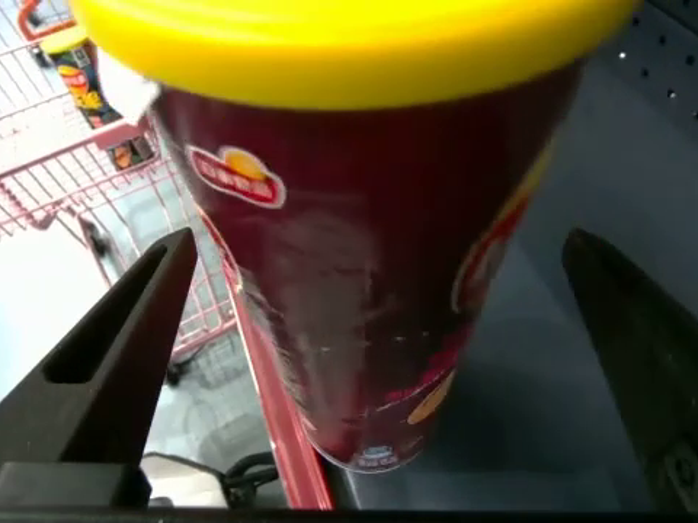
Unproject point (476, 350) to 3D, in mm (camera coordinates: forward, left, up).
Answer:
(237, -63, -44)

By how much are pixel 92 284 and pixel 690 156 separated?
1.436 meters

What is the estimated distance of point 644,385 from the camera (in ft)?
0.295

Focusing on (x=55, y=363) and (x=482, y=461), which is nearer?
(x=55, y=363)

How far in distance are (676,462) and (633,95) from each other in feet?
1.102

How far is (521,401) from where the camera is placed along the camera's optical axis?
0.733ft

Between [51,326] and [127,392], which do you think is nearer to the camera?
[127,392]

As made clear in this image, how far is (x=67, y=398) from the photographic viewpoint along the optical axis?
0.072 m

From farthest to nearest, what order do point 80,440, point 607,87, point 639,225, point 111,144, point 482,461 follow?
1. point 111,144
2. point 607,87
3. point 639,225
4. point 482,461
5. point 80,440

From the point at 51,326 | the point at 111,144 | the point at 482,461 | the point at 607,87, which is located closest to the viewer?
the point at 482,461

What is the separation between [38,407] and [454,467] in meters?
0.179

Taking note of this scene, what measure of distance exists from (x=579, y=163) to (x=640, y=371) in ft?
0.813

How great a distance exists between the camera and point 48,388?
7.3 cm

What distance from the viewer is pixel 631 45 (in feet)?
1.107

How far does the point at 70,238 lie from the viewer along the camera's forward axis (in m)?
1.467

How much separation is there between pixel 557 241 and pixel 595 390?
0.281 feet

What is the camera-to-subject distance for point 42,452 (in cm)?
6.4

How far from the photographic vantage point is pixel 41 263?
4.688ft

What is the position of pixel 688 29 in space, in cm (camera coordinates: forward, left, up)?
(29.9, -20.9, 14.3)

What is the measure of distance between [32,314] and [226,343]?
1.900 feet

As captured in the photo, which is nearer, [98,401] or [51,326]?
[98,401]

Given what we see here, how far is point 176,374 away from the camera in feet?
3.997

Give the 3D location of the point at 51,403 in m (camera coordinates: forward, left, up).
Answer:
(0.071, 0.044, -0.021)
